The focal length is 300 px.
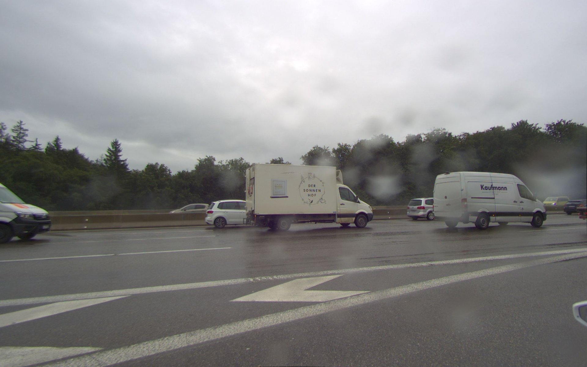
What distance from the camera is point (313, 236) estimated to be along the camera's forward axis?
1507cm

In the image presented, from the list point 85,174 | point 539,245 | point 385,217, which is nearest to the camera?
point 539,245

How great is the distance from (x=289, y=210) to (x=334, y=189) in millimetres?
2596

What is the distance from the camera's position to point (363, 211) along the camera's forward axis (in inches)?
633

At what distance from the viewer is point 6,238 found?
1015 cm

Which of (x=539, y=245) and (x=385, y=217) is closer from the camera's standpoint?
(x=539, y=245)

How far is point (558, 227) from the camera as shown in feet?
42.4

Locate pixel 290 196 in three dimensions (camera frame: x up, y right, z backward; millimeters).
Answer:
(-518, -263, -14568)

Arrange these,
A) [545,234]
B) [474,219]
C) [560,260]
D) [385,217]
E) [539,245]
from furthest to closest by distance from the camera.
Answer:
[385,217]
[474,219]
[545,234]
[539,245]
[560,260]

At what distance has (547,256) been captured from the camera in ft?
21.5

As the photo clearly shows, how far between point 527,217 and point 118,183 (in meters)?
86.1

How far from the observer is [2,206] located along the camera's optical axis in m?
11.1

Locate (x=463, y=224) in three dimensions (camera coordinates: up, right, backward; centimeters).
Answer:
(-171, 762, -1364)

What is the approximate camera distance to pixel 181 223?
19419 mm

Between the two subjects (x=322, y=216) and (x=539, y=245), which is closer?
(x=539, y=245)

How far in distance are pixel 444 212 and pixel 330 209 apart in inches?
214

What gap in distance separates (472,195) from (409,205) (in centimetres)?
919

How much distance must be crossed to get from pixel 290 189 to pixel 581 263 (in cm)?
1059

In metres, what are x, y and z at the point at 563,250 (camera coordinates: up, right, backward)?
(-1.50, 6.52, -7.33)

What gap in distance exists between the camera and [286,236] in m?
14.5

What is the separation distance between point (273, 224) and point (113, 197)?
79.7 metres

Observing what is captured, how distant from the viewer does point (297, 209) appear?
15.3m

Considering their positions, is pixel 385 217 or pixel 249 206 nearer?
pixel 249 206
